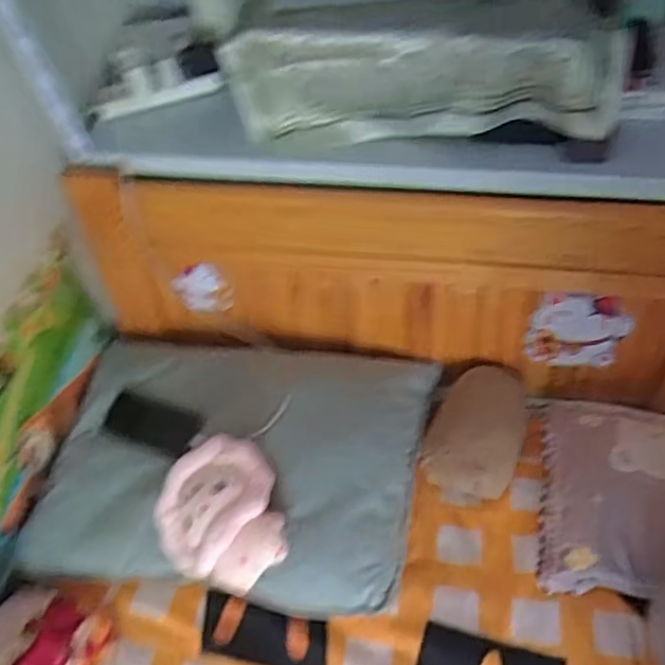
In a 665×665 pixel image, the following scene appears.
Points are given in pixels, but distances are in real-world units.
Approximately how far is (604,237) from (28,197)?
0.850 meters

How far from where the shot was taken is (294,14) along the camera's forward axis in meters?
0.875

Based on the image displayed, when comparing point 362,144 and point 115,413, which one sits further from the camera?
point 115,413

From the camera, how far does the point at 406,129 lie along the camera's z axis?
0.933m

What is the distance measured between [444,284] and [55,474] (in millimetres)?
677

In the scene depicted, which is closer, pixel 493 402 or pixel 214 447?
pixel 214 447

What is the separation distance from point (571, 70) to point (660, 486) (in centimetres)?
57.1

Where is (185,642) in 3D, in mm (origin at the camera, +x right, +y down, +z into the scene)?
(-206, 436, 940)

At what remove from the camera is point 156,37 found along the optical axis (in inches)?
47.71

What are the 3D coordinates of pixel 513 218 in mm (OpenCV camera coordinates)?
(243, -153, 898)

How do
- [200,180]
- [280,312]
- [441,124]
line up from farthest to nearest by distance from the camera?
[280,312] > [200,180] > [441,124]

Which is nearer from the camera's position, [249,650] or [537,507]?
[249,650]

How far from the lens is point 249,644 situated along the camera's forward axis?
928 mm

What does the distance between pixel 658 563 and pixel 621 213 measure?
478 millimetres

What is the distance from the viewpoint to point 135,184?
1.013 m

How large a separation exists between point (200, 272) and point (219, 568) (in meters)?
0.483

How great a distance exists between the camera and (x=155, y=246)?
1097mm

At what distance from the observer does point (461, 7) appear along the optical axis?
0.849m

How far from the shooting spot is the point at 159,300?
1174 millimetres

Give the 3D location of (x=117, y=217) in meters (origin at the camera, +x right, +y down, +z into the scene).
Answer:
(-0.342, -0.182, 1.061)

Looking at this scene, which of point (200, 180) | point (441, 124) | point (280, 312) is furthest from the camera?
point (280, 312)

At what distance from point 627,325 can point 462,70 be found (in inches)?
17.65

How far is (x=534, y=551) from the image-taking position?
97.2 centimetres
